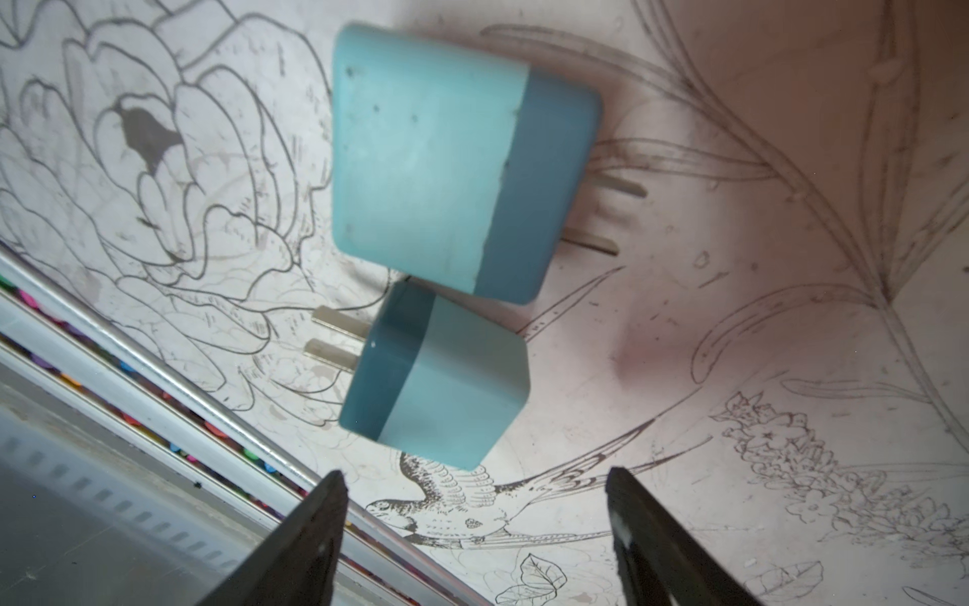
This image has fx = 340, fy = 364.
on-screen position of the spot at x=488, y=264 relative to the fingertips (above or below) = above
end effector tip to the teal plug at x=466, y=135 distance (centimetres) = 8.5
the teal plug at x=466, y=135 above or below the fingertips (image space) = above
